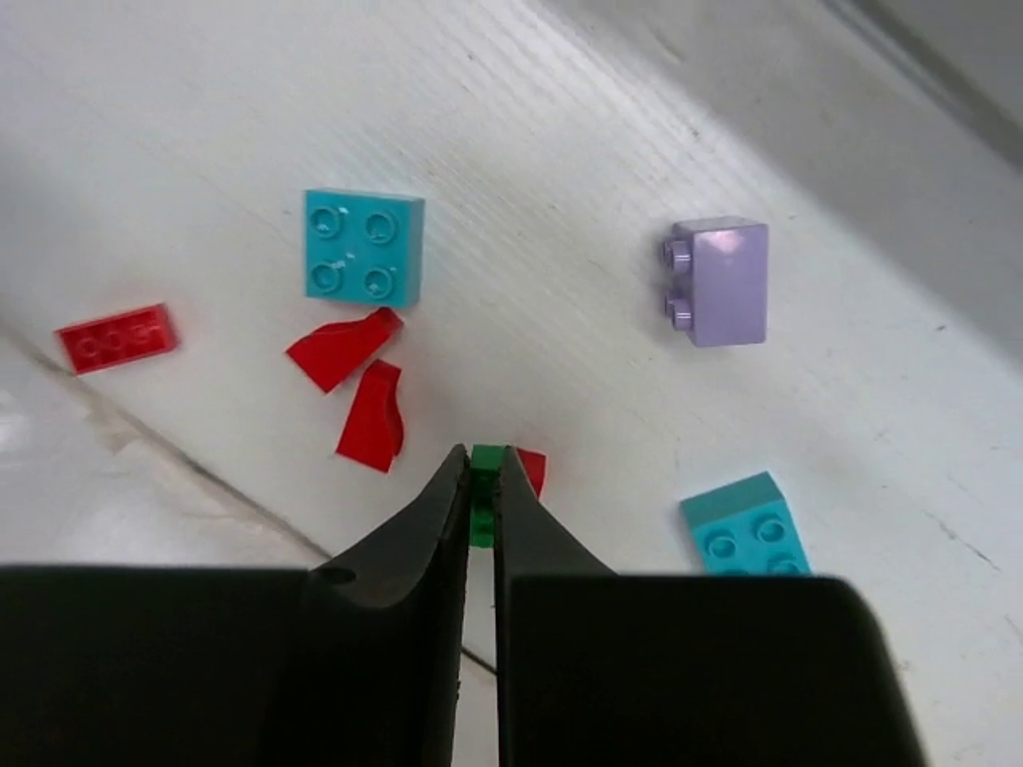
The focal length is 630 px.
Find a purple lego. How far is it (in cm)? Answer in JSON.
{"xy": [715, 256], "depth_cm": 16.4}
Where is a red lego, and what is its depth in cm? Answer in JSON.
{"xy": [119, 339], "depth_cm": 20.8}
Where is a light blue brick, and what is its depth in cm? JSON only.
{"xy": [363, 238], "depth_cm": 18.2}
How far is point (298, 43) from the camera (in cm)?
18.4
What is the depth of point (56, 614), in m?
0.033
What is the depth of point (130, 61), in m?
0.189
